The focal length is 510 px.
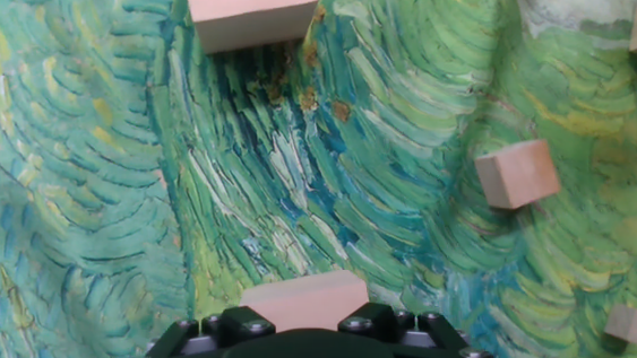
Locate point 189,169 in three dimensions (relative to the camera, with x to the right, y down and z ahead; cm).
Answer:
(-7.3, -0.5, 29.1)

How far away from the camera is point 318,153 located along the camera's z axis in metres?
0.300

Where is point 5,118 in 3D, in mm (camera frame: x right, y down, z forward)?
(-170, -33, 277)

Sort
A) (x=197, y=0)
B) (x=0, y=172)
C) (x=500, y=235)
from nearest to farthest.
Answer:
(x=197, y=0) < (x=0, y=172) < (x=500, y=235)

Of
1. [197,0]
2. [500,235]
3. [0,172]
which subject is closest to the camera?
[197,0]

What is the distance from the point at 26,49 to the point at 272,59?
5.27 inches

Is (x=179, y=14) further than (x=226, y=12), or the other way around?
(x=179, y=14)

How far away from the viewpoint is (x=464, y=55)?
0.307 m

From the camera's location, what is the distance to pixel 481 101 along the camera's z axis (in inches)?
12.18

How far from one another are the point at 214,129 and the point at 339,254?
0.339 feet

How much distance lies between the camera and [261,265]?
29.6cm

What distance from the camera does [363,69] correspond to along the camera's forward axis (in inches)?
11.94

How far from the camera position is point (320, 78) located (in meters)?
0.300

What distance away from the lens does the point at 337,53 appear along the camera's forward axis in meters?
0.302

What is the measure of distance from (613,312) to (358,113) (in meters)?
0.200

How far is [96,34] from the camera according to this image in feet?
0.930

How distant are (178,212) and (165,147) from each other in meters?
0.038

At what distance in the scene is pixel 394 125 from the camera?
305 millimetres

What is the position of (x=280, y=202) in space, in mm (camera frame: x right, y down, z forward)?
(-22, 14, 297)

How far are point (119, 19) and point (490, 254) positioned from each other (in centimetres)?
25.6

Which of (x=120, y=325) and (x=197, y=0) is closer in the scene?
(x=197, y=0)

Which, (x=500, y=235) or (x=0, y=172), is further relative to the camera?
(x=500, y=235)

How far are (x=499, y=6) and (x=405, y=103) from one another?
3.29 inches
